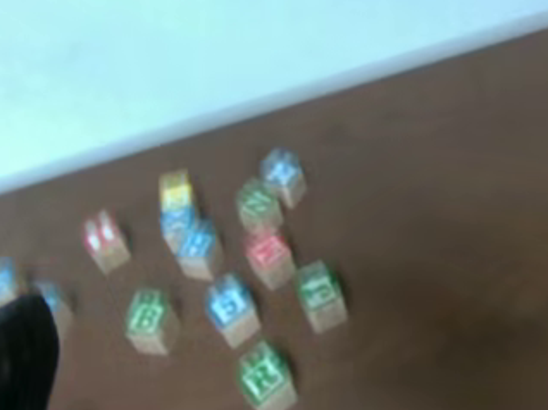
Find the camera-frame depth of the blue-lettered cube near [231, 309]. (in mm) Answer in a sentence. Measured from the camera, the blue-lettered cube near [231, 309] is 442mm away.
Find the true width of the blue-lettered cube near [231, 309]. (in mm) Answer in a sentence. The physical width of the blue-lettered cube near [231, 309] comes out to 33mm.
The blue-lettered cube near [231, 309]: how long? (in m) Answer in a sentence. From one end to the other, the blue-lettered cube near [231, 309] is roughly 0.051m.
